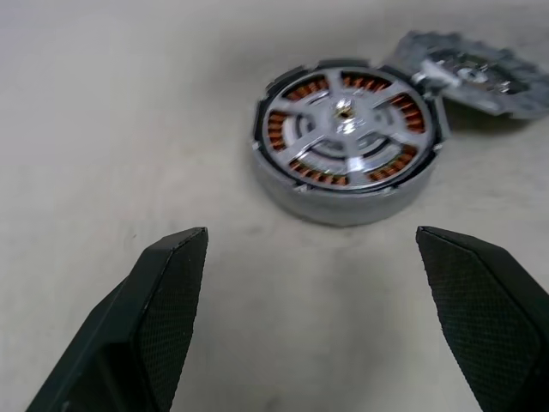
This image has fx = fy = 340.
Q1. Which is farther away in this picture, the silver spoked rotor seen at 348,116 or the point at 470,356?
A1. the silver spoked rotor seen at 348,116

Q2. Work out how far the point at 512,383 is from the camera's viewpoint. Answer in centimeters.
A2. ~6.3 cm

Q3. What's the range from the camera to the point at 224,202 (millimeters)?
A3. ~170 mm

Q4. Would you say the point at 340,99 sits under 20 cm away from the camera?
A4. yes

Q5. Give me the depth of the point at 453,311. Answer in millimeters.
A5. ~83 mm

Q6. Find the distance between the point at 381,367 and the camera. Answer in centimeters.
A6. ~11.9 cm

